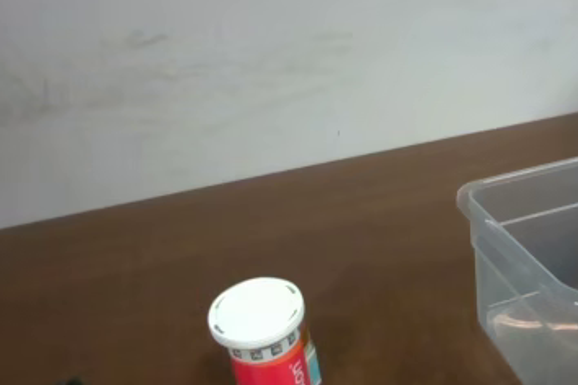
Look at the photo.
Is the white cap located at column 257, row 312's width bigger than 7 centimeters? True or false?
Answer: False
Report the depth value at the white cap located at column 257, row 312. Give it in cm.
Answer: About 18.3 centimeters
